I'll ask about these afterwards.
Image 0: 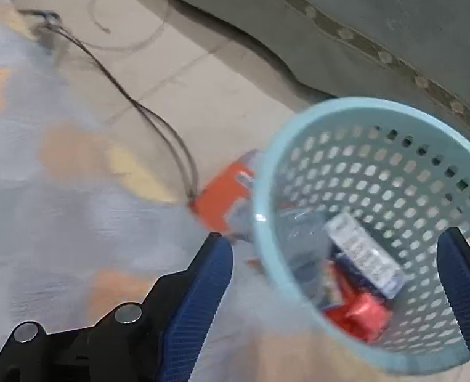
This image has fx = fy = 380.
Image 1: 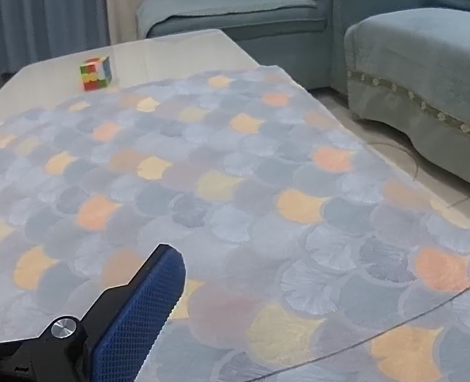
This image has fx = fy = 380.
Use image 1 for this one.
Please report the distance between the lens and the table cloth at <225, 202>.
Approx. 37.5 cm.

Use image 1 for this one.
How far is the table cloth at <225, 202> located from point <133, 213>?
Approx. 9.5 cm.

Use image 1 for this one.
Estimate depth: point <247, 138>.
Approx. 48.2 cm.

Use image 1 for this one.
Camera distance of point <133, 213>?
Approx. 37.6 cm.

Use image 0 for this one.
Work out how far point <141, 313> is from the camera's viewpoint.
Approx. 8.8 cm.

